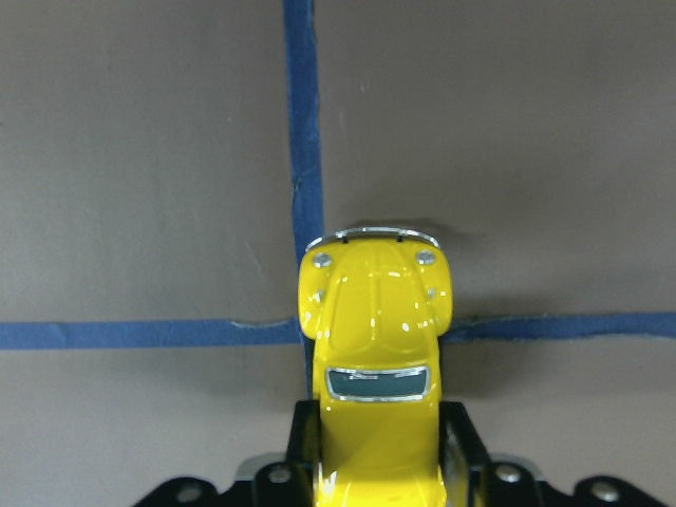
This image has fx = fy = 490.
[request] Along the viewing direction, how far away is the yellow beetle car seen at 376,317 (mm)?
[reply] About 137 mm
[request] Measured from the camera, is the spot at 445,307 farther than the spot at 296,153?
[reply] No
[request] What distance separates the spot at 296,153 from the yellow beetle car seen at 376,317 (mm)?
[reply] About 62 mm
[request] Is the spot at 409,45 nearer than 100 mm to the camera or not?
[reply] No
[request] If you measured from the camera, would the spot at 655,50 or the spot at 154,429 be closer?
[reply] The spot at 655,50
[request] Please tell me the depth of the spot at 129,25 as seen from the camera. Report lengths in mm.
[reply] About 157 mm
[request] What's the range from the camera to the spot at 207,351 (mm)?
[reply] About 176 mm
